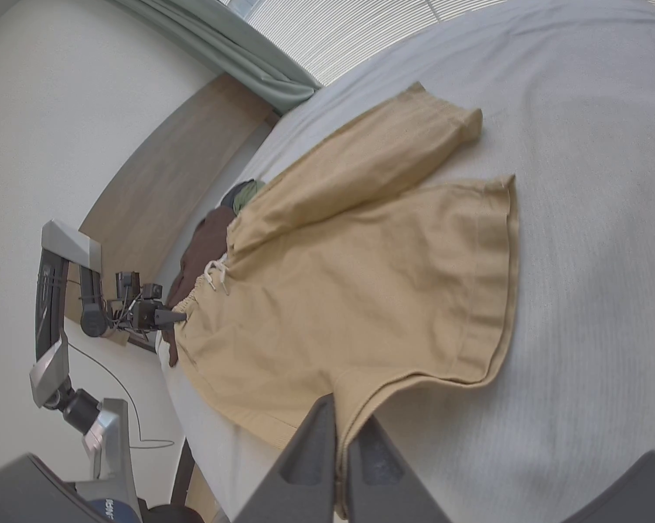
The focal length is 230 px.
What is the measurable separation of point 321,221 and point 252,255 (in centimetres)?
12.7

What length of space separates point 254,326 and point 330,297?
0.104 metres

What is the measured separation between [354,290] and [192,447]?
0.329 meters

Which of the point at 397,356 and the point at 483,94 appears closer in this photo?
the point at 397,356

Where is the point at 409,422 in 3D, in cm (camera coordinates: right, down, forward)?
(4.4, 8.8, 10.1)

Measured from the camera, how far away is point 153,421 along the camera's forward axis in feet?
2.456

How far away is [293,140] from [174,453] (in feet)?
4.919

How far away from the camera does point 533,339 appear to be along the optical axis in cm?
8.0

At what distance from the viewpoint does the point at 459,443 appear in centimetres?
7.9

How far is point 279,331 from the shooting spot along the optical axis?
20.3 cm

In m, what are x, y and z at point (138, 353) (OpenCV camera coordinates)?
(-0.823, 0.380, 0.760)

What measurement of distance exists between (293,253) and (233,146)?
1125mm

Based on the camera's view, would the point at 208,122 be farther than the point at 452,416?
Yes

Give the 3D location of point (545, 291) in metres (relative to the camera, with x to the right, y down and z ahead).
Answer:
(0.112, 0.013, 0.086)

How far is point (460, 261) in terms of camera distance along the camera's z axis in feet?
0.418

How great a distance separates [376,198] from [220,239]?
1.419ft

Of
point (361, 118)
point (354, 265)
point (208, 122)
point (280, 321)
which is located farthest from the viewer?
point (208, 122)

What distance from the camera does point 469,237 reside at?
132 millimetres

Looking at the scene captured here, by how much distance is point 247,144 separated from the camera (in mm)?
1149

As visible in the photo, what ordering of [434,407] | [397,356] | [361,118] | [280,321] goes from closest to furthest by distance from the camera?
[434,407] → [397,356] → [280,321] → [361,118]

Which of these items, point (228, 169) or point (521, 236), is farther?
point (228, 169)

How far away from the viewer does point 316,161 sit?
12.91 inches

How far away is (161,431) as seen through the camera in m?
0.760
